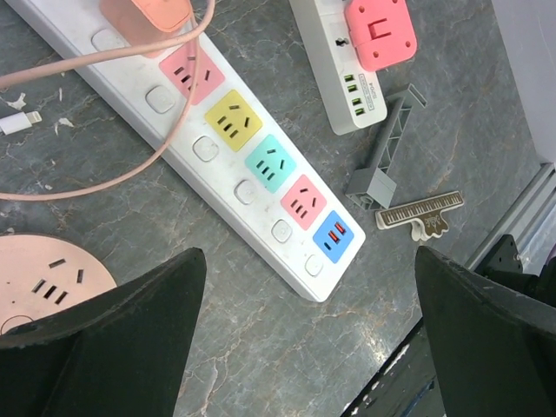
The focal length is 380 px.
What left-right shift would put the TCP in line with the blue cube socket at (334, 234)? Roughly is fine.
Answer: 2 centimeters right, roughly.
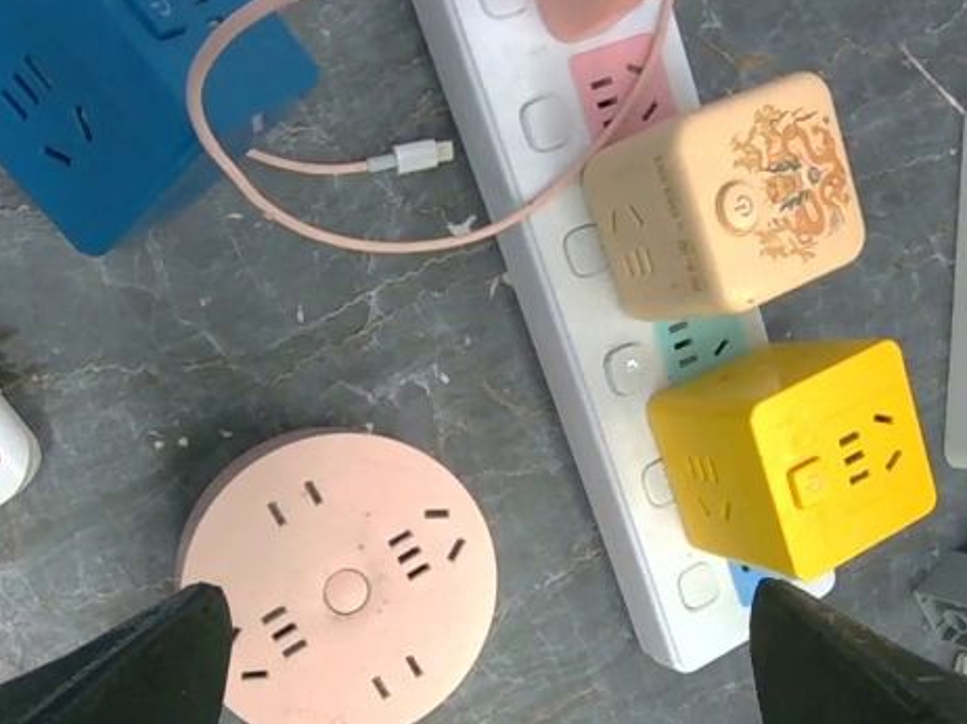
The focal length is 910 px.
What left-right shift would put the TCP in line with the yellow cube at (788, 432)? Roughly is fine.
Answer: 9 centimeters right, roughly.
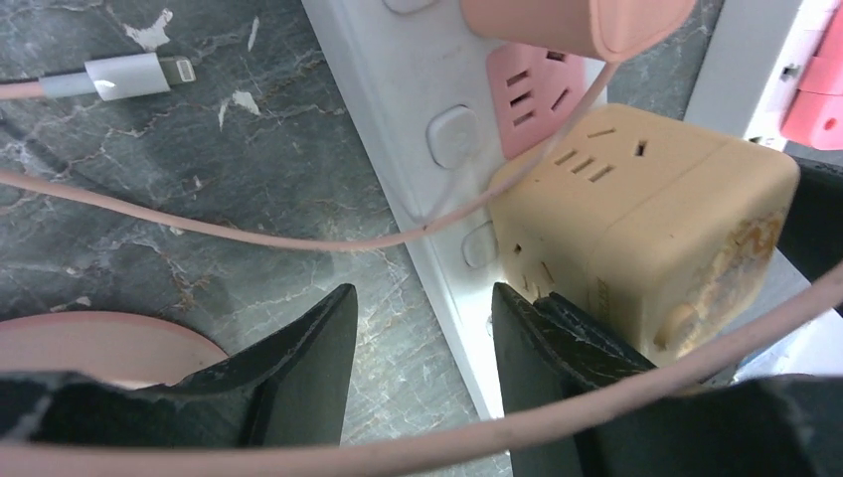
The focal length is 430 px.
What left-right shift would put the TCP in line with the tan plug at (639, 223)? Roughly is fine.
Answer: 5 centimeters right, roughly.
